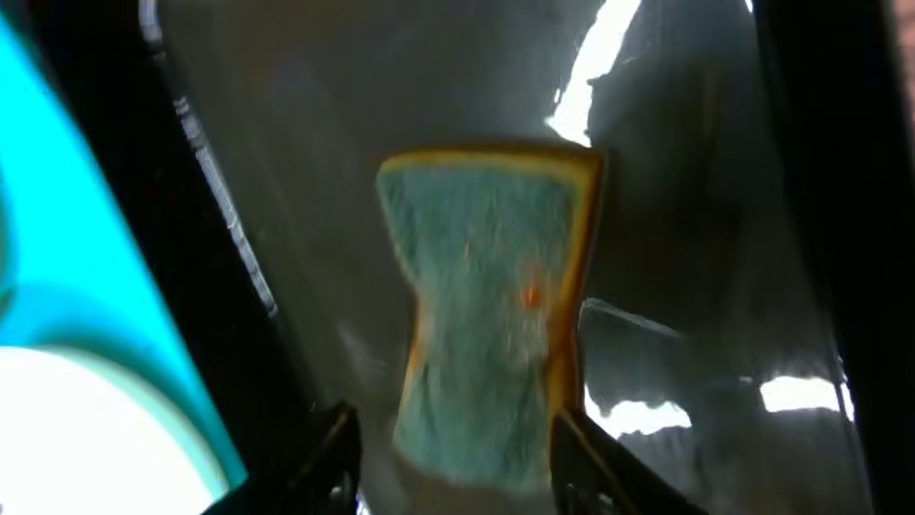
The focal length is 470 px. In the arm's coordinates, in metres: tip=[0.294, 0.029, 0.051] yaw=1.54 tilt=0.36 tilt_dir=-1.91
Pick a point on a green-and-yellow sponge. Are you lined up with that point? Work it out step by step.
Green-and-yellow sponge: at (485, 286)
Where the gripper would land: (495, 347)
Gap right in the picture ≈ -0.004 m
Gap up in the picture ≈ 0.018 m
Picture right, in the arm's axes = (cos(yaw), sin(yaw)) = (cos(1.54), sin(1.54)) = (0.031, 1.000)
Picture up, in the arm's axes = (-sin(yaw), cos(yaw)) = (-1.000, 0.031)
Move = gap right × picture right + gap up × picture up = -0.004 × (0.031, 1.000) + 0.018 × (-1.000, 0.031) = (-0.018, -0.003) m
Goal = tip + move = (0.294, 0.029) + (-0.018, -0.003) = (0.276, 0.026) m
Distance to move = √((-0.018)² + (-0.003)²) = 0.018 m
Lined up (within 0.02 m)? 0.018 < 0.02, so yes
